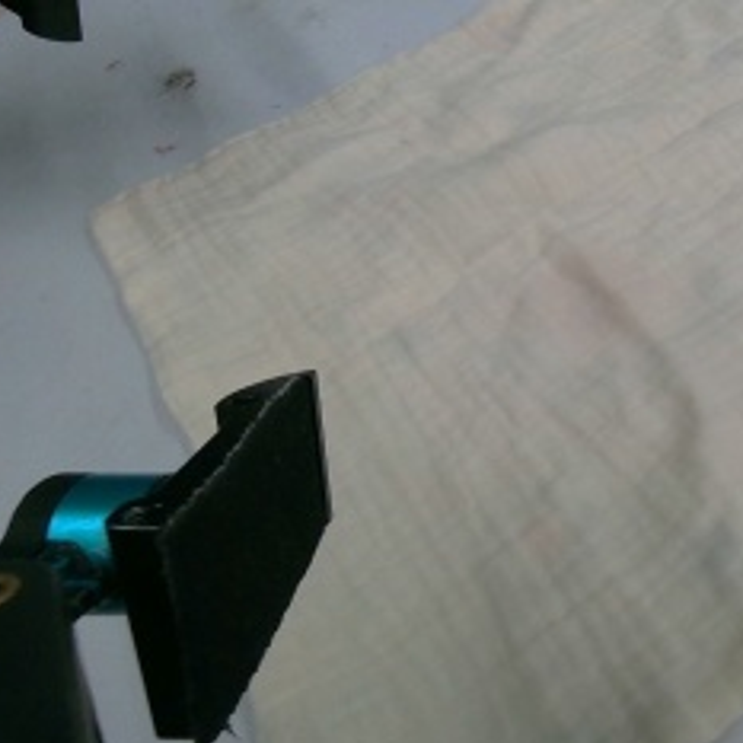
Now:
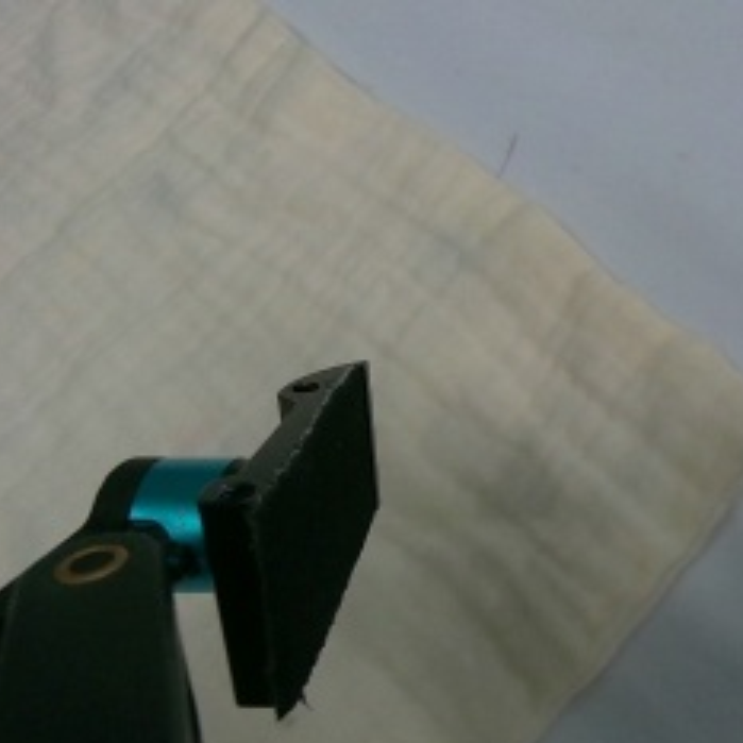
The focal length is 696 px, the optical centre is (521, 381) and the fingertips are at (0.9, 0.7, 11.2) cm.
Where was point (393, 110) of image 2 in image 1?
out of view
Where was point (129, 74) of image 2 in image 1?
[738, 49]
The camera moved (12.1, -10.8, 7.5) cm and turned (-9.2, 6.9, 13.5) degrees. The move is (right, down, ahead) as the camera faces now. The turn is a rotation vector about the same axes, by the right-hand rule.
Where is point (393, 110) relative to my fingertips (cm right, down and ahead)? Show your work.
In image 1: out of view, so can't triangulate
Depth ≈ 16.1 cm
Right of the camera = (x - centre x) · depth / focal length = (393 - 521) · 16.1 / 696 = -3.0 cm
Down from the camera = (y - centre y) · depth / focal length = (110 - 381) · 16.1 / 696 = -6.3 cm
From the fingertips = (right, down, depth) - fingertips = (-3.0, -6.3, 16.1) - (0.9, 0.7, 11.2) = (-3.9, -7.0, 4.9) cm
Between the fingers? no
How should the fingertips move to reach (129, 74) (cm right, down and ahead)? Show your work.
In image 1: (738, 49)
Lens distortion: small
Corrected for the turn = (738, 49) rotated by (9.2, -6.9, -13.5) degrees = (564, -126)
Parallax in x = 564 - 129 = 435 px
Pixels from centre = 564 - 521 = 43 px
Depth = (focal length · move right - pixels from centre · move ahead) / parallax = (696 · 12.1 - 43 · 7.5) / 435 = (8421.6 - 322.5) / 435 = 8099.1 / 435 = 18.6 cm
Right of the camera ≈ -10.6 cm
Down from the camera ≈ -8.3 cm
From the fingertips = (right, down, depth) - fingertips = (-10.6, -8.3, 18.6) - (0.9, 0.7, 11.2) = (-11.5, -9.0, 7.4) cm
Between the fingers? no
